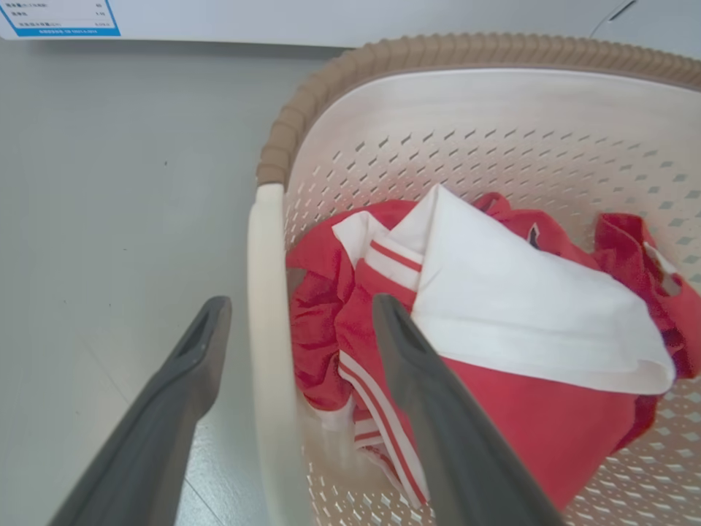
Question: Which object, point (57, 59) or point (577, 391), has more distance to the camera?
Answer: point (57, 59)

Question: Point (623, 111) is how far from the camera, in centimeters? Leave out the unit.
Answer: 20.5

Question: how far is point (623, 111) from point (301, 40) in real life
(in centimeters) Leave out the unit.
Answer: 21.3

Question: Point (508, 104) is how far from the camera, in centimeters? Leave out the unit.
Answer: 18.7

Question: Camera distance of point (301, 40), in centimeters? Leave out the unit.
Answer: 26.3

Question: What is the distance between the camera and point (53, 497), in centimeters? Leave out the unit.
Answer: 20.7

